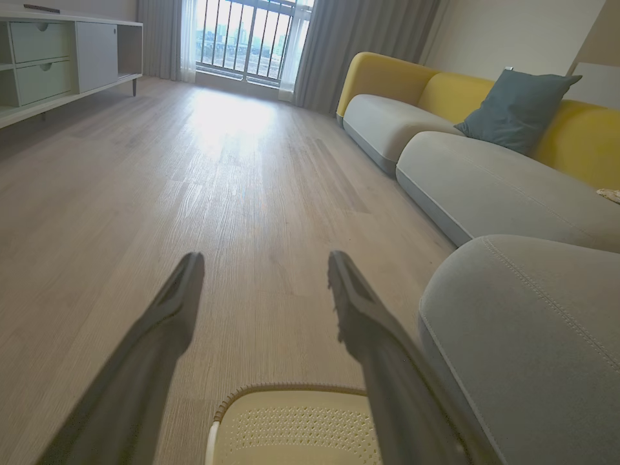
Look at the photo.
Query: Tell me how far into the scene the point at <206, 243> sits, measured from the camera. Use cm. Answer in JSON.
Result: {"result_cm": 94.1}
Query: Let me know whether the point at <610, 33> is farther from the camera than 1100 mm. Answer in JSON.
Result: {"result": true}
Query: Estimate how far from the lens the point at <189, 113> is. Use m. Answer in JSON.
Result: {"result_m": 2.094}
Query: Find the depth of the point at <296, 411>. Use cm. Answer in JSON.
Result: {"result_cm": 48.9}
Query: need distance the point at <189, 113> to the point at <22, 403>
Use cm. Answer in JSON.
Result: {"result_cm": 201.0}
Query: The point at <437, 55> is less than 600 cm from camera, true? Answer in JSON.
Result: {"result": true}
